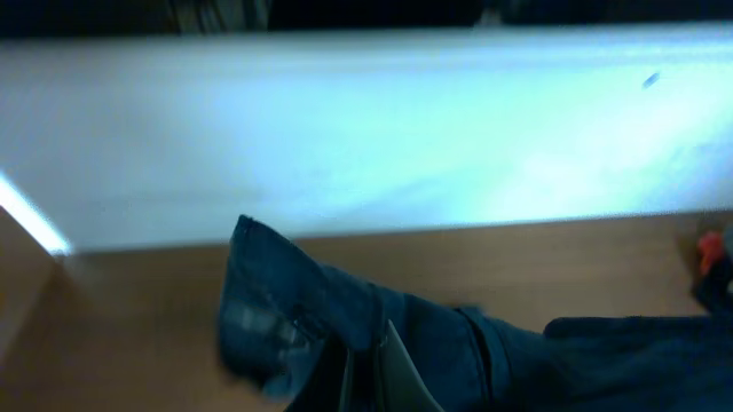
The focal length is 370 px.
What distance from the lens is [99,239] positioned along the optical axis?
71.7 centimetres

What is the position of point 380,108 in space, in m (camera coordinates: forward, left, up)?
(0.566, -0.018, 0.150)

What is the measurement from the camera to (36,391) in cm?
55.4

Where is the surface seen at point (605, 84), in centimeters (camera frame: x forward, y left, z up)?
(57.4, -36.9, 19.1)

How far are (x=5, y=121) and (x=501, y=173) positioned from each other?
781mm

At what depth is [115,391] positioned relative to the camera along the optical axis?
1.822ft

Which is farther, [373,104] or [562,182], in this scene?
[562,182]

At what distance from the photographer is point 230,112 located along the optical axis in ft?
1.787

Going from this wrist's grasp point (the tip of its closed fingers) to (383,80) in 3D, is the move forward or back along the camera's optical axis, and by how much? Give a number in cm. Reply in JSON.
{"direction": "forward", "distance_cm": 43.7}

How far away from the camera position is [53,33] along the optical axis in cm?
47.4

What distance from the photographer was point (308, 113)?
22.10 inches

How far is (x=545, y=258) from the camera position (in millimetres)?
747

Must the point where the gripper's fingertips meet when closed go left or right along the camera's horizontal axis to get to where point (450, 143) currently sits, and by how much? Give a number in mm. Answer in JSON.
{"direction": "right", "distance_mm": 140}

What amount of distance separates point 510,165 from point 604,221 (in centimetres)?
31.3

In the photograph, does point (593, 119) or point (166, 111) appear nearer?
point (166, 111)

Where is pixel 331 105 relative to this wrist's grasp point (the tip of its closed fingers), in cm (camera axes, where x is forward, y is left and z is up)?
(45.9, 5.4, 18.4)

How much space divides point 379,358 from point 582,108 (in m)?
0.664

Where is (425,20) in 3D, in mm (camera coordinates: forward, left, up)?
(510, -78, 257)

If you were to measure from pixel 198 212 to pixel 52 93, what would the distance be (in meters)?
0.277

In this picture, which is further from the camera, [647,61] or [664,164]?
[664,164]

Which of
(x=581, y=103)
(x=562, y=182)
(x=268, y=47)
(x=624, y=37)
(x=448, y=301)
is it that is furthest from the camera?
(x=562, y=182)

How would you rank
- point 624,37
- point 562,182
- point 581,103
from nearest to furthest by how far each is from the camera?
1. point 624,37
2. point 581,103
3. point 562,182

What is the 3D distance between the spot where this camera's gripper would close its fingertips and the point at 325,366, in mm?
28

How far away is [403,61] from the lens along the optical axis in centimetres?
51.5

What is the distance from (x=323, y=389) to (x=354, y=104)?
0.529m

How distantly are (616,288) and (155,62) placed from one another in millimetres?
856

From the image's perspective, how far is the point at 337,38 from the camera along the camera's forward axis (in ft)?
1.655
